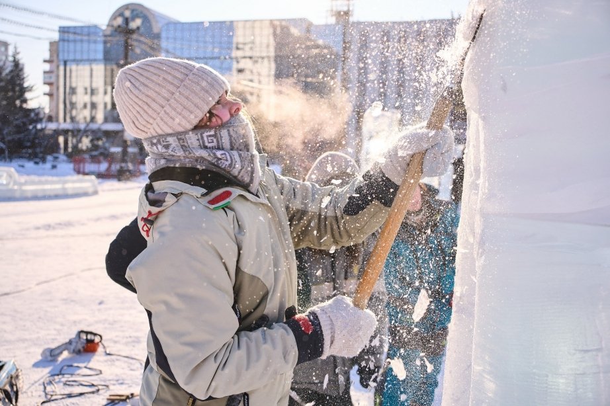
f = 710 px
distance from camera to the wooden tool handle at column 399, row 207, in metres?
Roughly 1.44 m
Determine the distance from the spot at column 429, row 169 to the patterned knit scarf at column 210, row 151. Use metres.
Roughly 0.44 m
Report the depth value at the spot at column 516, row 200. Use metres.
Roughly 1.15 m
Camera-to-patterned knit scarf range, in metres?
Roughly 1.36 m
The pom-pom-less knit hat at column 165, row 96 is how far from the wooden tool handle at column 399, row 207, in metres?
Roughly 0.51 m
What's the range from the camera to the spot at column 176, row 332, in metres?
Roughly 1.25 m
